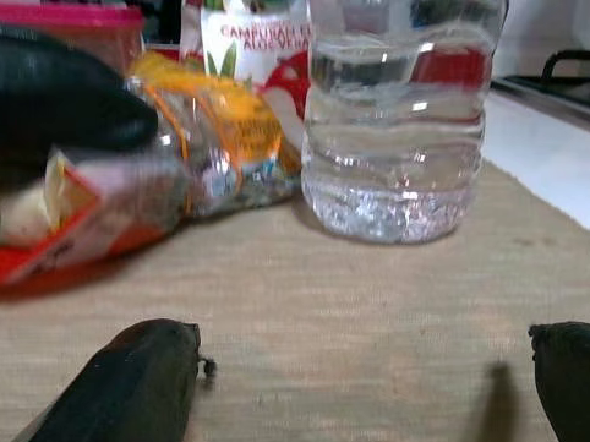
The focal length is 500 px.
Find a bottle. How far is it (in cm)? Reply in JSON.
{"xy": [399, 70], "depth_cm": 15.2}
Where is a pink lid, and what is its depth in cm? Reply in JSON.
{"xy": [116, 18], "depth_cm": 24.0}
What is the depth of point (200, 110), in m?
0.171
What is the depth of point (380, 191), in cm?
16.7
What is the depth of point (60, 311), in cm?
12.9
